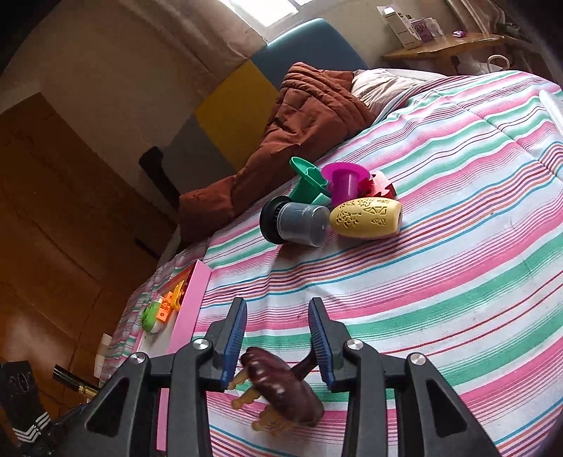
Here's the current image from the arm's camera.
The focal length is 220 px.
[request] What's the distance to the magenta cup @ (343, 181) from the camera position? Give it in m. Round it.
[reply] 0.22m.
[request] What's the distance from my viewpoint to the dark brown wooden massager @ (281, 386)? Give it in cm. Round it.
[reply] 9cm.
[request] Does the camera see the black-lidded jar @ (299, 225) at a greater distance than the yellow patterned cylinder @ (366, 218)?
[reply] Yes.
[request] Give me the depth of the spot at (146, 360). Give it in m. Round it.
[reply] 0.06m.
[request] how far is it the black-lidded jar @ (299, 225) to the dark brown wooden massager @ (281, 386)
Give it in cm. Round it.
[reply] 16cm.
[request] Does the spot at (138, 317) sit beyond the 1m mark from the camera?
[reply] No.
